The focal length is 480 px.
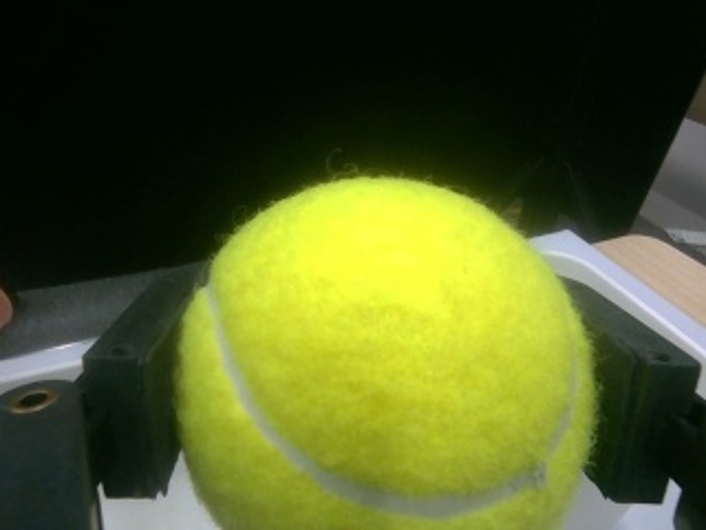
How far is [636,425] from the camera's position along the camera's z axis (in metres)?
0.07

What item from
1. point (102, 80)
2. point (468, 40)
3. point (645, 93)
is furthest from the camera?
point (645, 93)

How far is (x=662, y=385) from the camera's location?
0.234ft

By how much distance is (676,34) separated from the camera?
1.12 meters

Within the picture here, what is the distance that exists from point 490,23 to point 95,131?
31.25 inches

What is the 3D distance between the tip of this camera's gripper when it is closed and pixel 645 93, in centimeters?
136.5

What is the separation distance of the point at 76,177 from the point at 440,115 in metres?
0.74

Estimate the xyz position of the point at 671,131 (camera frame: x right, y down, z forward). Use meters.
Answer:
(0.788, -0.331, 1.240)

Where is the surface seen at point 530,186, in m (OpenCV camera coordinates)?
(0.506, -0.224, 1.408)

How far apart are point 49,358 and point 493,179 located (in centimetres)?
119.0

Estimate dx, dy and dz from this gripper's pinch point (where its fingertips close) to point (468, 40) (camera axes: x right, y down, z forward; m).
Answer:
(0.236, -0.468, 0.886)

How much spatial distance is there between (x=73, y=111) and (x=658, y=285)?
2.437ft

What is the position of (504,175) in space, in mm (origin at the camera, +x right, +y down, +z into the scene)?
(401, -239, 1309)

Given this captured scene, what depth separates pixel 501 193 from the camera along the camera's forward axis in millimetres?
1347

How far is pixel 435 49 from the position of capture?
96.6cm

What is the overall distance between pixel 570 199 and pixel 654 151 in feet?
0.73

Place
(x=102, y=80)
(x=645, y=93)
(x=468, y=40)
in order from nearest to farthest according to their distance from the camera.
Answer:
(x=102, y=80) → (x=468, y=40) → (x=645, y=93)

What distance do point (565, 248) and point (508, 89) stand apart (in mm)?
845

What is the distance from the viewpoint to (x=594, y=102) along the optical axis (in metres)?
1.25

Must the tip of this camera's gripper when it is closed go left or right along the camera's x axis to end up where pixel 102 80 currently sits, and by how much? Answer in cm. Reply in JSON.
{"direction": "left", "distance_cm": 36.2}

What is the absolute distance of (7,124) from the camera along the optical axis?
0.63 m

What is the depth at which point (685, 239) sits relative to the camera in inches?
63.66

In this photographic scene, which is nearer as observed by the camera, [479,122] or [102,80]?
[102,80]

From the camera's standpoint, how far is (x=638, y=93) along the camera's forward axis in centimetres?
120.8

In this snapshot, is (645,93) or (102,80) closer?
(102,80)
